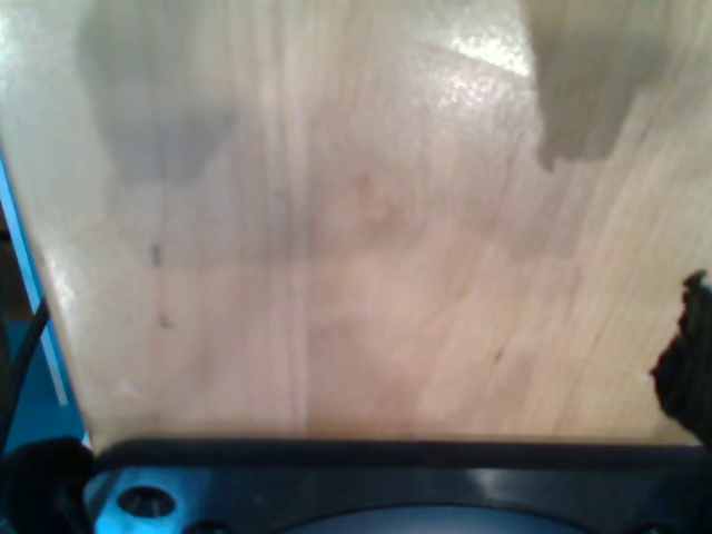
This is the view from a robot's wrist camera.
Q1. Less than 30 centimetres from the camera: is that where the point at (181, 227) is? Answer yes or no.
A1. Yes.

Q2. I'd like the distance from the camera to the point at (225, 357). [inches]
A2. It's about 4.8 inches away.

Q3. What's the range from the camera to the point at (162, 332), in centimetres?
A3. Depth: 11.8 centimetres.

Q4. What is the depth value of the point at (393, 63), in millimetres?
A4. About 89 millimetres from the camera.

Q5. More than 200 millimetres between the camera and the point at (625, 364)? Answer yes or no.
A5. No.

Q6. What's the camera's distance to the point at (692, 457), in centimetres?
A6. Estimated at 14.1 centimetres.

